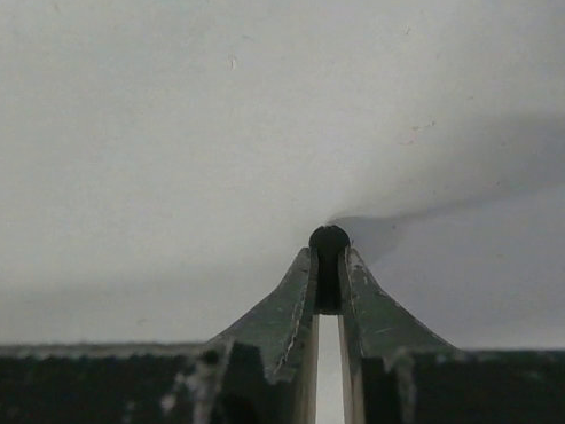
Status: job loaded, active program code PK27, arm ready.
Operator: Tell me which of the spot at column 48, row 17 and the spot at column 228, row 303 is more distant from the lens.
Robot: The spot at column 228, row 303.
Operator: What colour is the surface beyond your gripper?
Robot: Pale grey or off-white
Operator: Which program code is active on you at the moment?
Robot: The active program code is PK27.
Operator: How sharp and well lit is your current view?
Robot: The view is a bit soft and dimly lit, with the nearest parts of the gripper out of focus.
Operator: In terms of distance to the camera, which is greater: the spot at column 175, row 87 or the point at column 329, row 236?
Robot: The point at column 329, row 236.
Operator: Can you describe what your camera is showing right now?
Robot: I see a plain, pale surface with a few small marks and specks on it, and soft shadows falling across it. At the bottom, my dark gripper fingers come together around a small black object with a rounded end.
